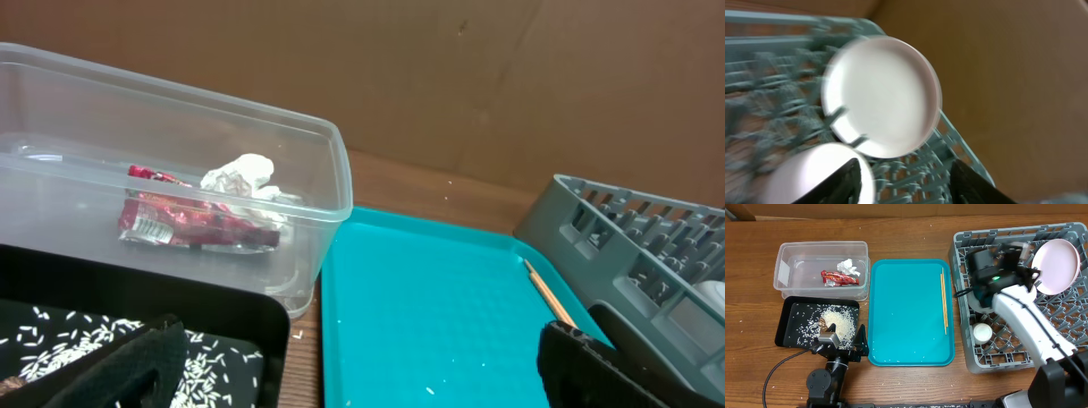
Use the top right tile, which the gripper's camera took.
Align with the white bowl at (810, 175): left or right?
a. left
b. right
Answer: a
how far sideways is the grey dishwasher rack at (963, 148) from the tool tip
a. right: 5.2 inches
b. left: 5.2 inches
Answer: a
For the next grasp on the pale pink plate at (881, 95), shift left or shift right?
a. left
b. right
Answer: a
In the wrist camera, up or down from the end effector centerline, how far is the white bowl at (810, 175)?
a. down: 2.9 inches
b. up: 2.9 inches
Answer: a
What's the approach-axis offset to the pale pink plate at (881, 95) from the fingertips?
a. 4.3 inches
b. 9.3 inches
Answer: b
fingertips to the grey dishwasher rack at (963, 148), forward component along the approach axis only?
a. 10.4 inches
b. 19.3 inches
Answer: a
